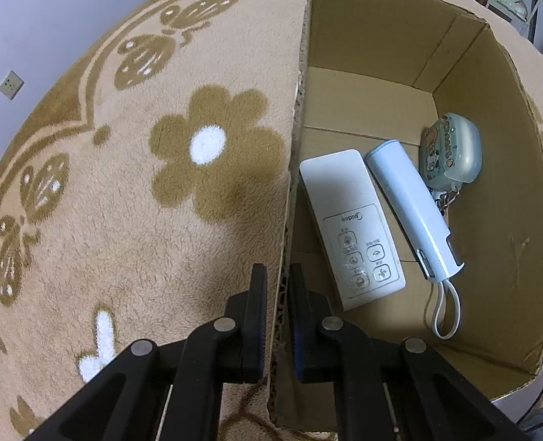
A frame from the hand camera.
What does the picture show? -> A dark gripper reaches over an open box holding a few small objects, set on a fuzzy patterned blanket.
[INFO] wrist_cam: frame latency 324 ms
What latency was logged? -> The logged frame latency was 324 ms.
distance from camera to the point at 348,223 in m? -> 0.172 m.
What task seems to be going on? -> Placing or picking items in a box
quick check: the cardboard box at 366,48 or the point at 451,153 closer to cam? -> The point at 451,153.
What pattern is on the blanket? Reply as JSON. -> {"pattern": "brown flowers with white centers"}
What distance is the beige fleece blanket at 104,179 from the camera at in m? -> 0.203 m.
